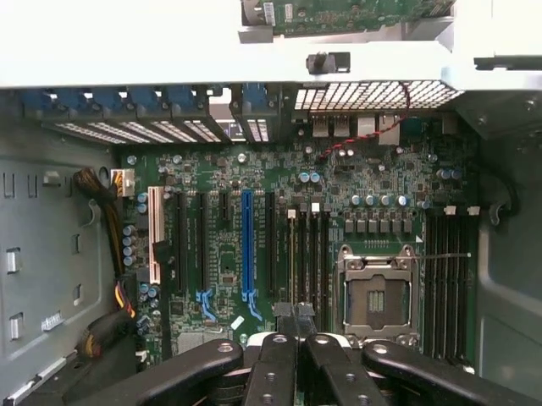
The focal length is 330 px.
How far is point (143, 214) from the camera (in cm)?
29.9
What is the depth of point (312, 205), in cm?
28.1
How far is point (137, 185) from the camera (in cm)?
30.2
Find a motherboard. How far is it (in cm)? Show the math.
Location: (360, 234)
Edges: (124, 244), (472, 237)
Span in pixels = sqrt((472 - 124)^2 + (244 - 237)^2) = 348 px
Physical span: about 31.2 cm
Depth = focal length * physical span / span in pixels = 330 * 31.2 / 348 = 29.6 cm
